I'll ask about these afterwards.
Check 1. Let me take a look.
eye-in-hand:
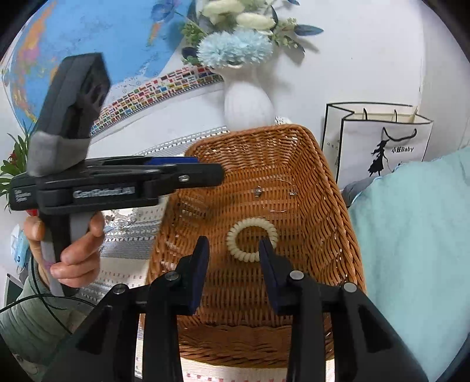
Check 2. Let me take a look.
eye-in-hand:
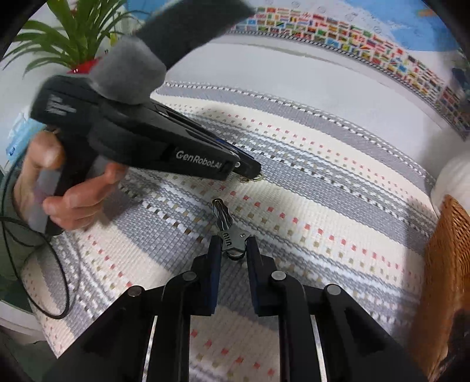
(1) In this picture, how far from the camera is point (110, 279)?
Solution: about 11.9 cm
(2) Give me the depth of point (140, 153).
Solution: about 6.4 cm
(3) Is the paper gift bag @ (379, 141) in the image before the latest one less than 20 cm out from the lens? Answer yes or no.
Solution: no
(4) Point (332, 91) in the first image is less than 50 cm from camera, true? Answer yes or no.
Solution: yes
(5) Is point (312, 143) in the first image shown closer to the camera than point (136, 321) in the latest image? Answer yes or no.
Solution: no
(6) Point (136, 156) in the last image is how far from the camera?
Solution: about 6.3 cm
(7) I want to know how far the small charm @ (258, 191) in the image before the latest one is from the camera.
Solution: about 24.6 cm
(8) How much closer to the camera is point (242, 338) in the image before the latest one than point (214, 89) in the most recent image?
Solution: 18.7 cm
